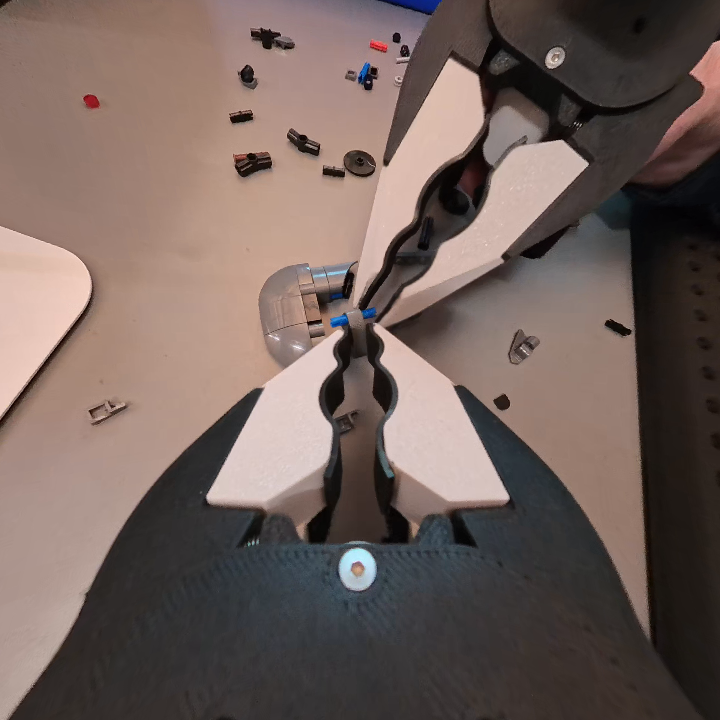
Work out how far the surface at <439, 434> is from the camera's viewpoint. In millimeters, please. Maybe 79 millimeters.
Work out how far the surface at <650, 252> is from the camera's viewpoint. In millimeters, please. Maybe 230 millimeters.
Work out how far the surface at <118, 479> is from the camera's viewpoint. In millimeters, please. Maybe 135 millimeters.
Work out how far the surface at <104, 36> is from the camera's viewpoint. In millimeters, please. Maybe 222 millimeters.
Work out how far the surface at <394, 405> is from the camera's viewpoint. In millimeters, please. Maybe 88 millimeters.
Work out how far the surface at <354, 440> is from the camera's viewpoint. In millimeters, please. Maybe 159 millimeters.
